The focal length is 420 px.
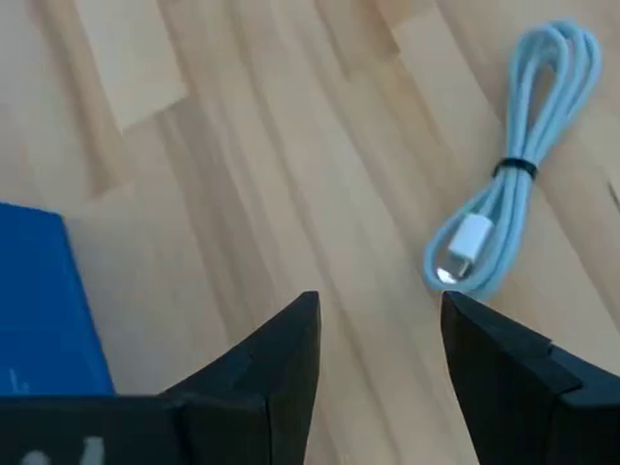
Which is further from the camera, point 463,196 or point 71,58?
point 71,58

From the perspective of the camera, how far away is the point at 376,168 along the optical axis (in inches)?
7.01

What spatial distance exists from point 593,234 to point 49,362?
219 mm

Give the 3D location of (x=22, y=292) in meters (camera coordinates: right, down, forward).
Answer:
(-0.116, 0.024, 0.181)

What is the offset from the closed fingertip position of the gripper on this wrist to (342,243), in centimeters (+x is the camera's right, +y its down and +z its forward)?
(-0.6, -1.5, 7.0)

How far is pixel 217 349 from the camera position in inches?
7.39

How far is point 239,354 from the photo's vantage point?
0.07 meters

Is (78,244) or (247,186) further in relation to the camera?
(78,244)

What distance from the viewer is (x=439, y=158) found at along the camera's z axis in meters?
0.17

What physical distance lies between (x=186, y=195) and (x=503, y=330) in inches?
6.28

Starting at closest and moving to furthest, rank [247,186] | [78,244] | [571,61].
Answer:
[571,61] → [247,186] → [78,244]

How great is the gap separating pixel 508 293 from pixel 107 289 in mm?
179

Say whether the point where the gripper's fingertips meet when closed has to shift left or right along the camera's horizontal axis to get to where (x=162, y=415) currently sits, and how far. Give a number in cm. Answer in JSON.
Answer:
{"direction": "left", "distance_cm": 3.3}

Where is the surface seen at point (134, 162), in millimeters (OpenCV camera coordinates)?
(-85, -34, 213)

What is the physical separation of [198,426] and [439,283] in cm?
12.5

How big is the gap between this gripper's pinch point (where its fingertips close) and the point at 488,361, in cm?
3.4

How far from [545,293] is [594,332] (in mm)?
22

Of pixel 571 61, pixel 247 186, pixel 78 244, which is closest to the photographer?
pixel 571 61

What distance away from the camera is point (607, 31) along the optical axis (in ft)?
0.52

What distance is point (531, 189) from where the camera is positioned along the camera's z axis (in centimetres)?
15.9

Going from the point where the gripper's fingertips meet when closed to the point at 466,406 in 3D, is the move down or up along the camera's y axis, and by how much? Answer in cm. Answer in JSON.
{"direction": "down", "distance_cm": 1.9}

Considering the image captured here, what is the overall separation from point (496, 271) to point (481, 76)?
85 mm

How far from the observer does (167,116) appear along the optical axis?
8.32 inches

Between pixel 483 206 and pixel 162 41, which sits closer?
pixel 483 206

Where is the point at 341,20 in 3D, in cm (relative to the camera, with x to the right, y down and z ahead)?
(1.5, -9.7, 19.2)

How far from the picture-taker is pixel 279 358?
0.07 meters

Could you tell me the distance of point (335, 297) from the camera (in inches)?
6.92
